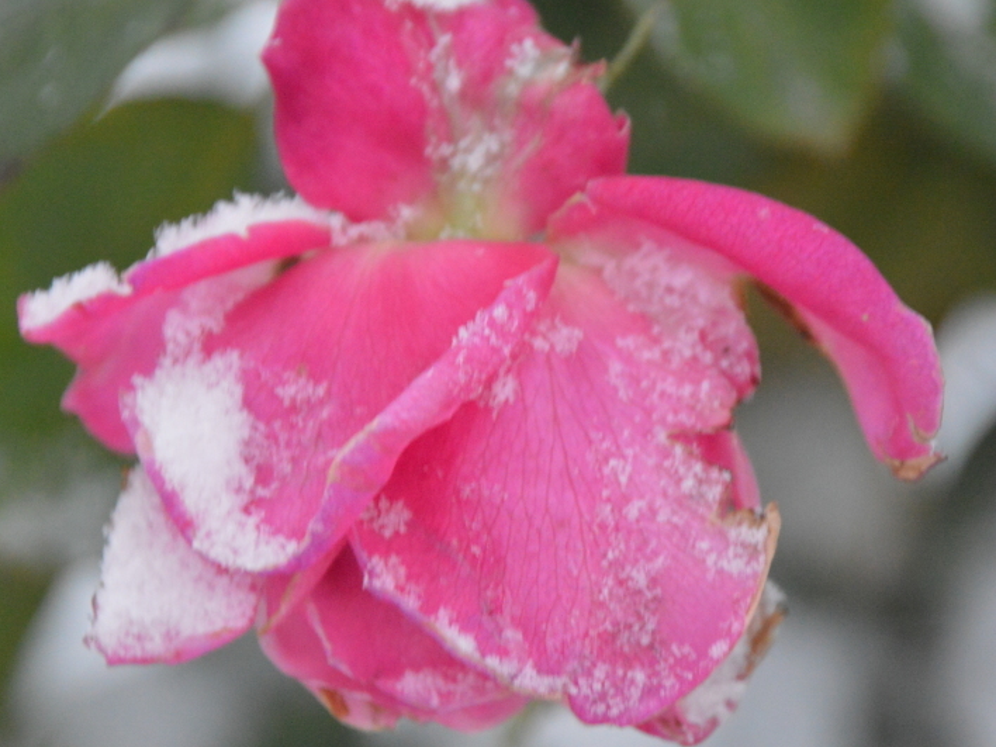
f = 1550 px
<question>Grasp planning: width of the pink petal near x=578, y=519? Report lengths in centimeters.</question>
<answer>3.3 cm.</answer>
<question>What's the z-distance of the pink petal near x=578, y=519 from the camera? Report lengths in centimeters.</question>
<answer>12.3 cm.</answer>
